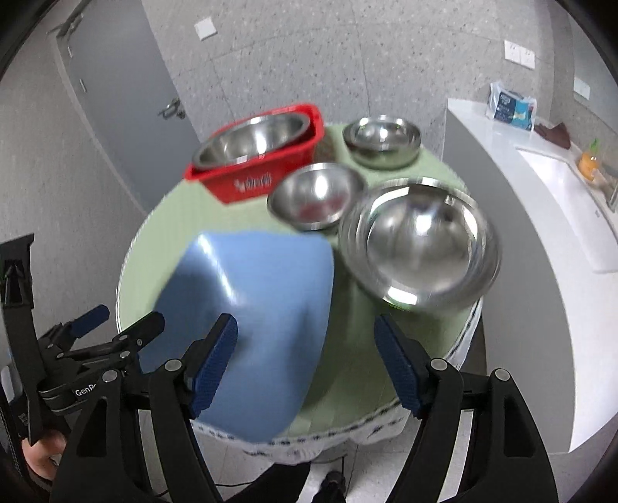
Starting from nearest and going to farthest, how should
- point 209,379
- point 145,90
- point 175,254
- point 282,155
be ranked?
point 209,379, point 282,155, point 175,254, point 145,90

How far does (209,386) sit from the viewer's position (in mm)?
71

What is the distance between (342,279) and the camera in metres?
0.252

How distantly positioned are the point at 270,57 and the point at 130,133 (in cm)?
101.9

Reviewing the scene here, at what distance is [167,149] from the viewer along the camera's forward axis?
1.125m

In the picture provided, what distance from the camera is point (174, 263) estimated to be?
0.332 metres

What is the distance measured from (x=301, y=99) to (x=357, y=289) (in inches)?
33.43

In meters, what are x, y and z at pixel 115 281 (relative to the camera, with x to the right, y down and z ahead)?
(-1.416, 0.190, 1.360)

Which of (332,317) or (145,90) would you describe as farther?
(145,90)

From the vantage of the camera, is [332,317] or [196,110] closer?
[332,317]

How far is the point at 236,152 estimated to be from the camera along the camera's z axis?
1.316ft

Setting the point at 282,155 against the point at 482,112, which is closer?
the point at 282,155

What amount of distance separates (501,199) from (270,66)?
873 mm

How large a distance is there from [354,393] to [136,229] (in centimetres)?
197.3

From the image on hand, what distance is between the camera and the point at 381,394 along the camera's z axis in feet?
0.569

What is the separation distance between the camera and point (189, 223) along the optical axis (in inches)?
15.14

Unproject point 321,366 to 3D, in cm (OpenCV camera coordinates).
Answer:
(1.5, 10.2, 20.3)

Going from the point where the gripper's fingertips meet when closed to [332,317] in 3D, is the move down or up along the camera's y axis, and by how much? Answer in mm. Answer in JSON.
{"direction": "down", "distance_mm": 24}

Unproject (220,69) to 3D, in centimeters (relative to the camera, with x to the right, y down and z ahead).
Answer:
(-34.1, -75.4, 69.8)

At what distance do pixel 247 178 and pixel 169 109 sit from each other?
3.490 feet

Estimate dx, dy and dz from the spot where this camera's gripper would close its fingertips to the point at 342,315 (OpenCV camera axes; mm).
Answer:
(36, 22, 99)

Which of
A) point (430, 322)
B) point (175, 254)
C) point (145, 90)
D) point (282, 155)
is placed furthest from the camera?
point (145, 90)

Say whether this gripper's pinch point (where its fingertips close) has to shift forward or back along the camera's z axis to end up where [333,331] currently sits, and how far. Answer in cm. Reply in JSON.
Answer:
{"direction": "forward", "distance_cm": 9.2}

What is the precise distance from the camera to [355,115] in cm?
80.8

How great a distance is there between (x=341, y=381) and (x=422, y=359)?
0.138 m

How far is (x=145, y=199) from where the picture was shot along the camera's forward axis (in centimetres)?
154.5

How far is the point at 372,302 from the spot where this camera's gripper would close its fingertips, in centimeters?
12.0
